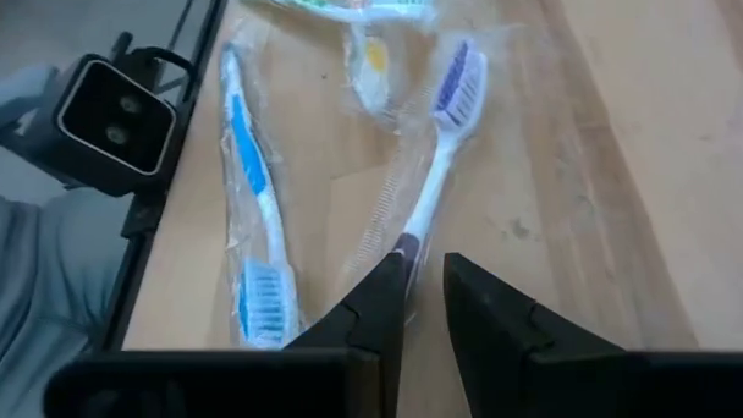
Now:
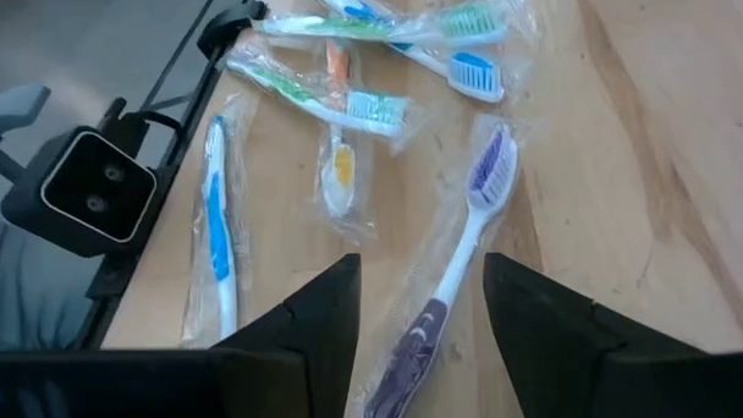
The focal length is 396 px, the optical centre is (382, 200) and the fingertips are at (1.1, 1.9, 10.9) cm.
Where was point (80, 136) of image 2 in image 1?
[88, 64]
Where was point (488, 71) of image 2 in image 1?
out of view
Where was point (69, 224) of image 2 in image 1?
[91, 154]
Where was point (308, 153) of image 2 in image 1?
[329, 64]
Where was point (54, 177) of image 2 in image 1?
[69, 106]
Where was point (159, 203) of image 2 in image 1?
[180, 137]
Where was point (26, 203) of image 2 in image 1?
[45, 135]
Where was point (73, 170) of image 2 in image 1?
[88, 101]
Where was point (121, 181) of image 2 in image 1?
[138, 113]
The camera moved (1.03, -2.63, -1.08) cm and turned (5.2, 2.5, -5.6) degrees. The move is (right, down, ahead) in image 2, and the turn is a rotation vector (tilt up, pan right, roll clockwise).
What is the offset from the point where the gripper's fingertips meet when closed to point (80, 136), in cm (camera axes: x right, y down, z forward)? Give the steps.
Match in image 1: (88, 64)
Lens distortion: small
Corrected for the turn = (88, 64) rotated by (-5.2, -2.5, 5.6) degrees = (83, 71)
Parallax in y = 71 − 136 = -65 px
Pixels from centre = 71 − 200 = -129 px
Depth = (focal length × move down − pixels from centre × move ahead) / parallax = (396 × (-2.63) − (-129) × (-1.08)) / (-65) = (-1041.48 − 139.32) / (-65) = -1180.8 / (-65) = 18.2 cm
Right of the camera ≈ -14.1 cm
Down from the camera ≈ -3.0 cm
From the fingertips = (right, down, depth) − fingertips = (-14.1, -3.0, 18.2) − (1.1, 1.9, 10.9) = (-15.2, -4.9, 7.3) cm
Between the fingers? no
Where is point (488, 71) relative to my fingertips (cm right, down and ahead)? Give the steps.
Match in image 1: out of view, so can't triangulate
Depth by eye ≈ 16.7 cm
Right of the camera = (x − centre x) × depth / focal length = (488 − 382) × 16.7 / 396 = 4.5 cm
Down from the camera = (y − centre y) × depth / focal length = (71 − 200) × 16.7 / 396 = -5.4 cm
From the fingertips = (right, down, depth) − fingertips = (4.5, -5.4, 16.7) − (1.1, 1.9, 10.9) = (3.4, -7.3, 5.8) cm
Between the fingers? no
